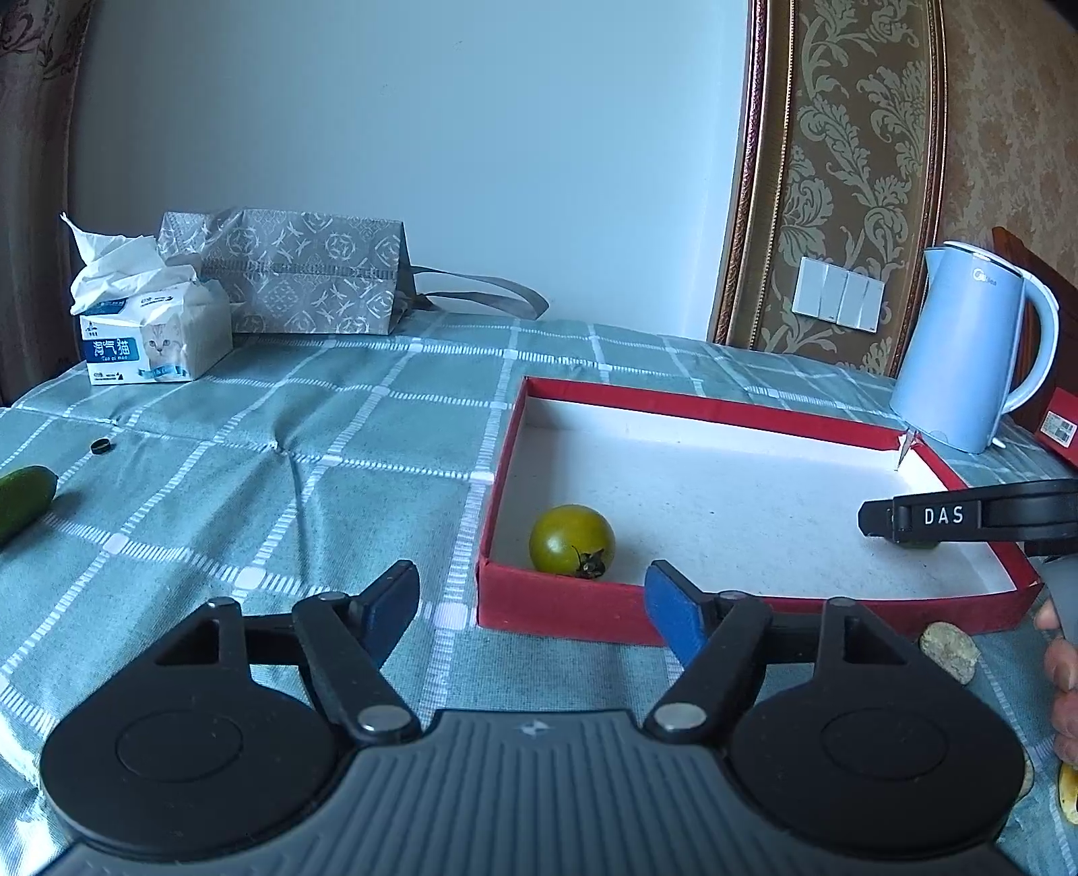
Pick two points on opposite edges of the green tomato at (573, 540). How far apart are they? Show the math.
Actual size ≈ 3.3 cm
Edge pixels: (531, 535), (614, 545)
Size in pixels = √((614 - 531)² + (545 - 535)²) = 84 px
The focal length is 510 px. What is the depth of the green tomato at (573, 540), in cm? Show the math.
Depth = focal length × actual size / size in pixels = 510 × 3.3 / 84 = 20.0 cm
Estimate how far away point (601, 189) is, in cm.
64.1
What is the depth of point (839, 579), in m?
0.222
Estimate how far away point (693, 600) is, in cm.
10.4
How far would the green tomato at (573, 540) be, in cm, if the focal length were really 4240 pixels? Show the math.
Depth = focal length × actual size / size in pixels = 4240 × 3.3 / 84 = 166.6 cm
